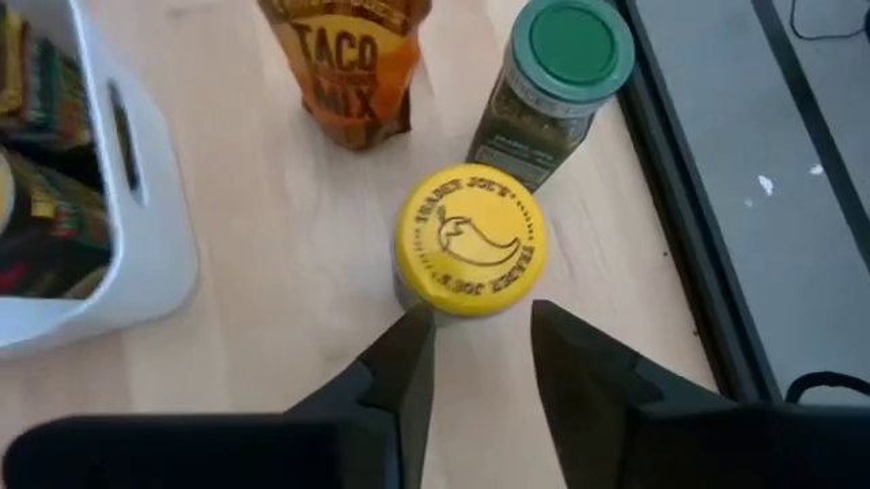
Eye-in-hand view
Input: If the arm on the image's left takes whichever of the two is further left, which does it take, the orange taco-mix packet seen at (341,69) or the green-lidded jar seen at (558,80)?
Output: the orange taco-mix packet
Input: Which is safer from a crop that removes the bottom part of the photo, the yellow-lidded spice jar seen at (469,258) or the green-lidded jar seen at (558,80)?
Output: the green-lidded jar
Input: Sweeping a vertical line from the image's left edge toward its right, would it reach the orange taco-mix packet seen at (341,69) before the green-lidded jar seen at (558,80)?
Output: yes
